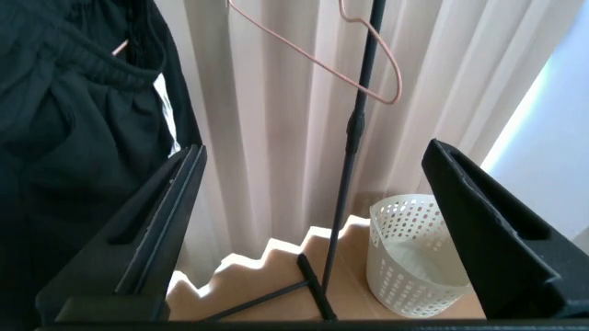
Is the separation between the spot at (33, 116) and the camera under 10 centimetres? No.
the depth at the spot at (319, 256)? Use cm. 130.9 centimetres.
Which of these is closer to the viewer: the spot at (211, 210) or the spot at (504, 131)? The spot at (211, 210).
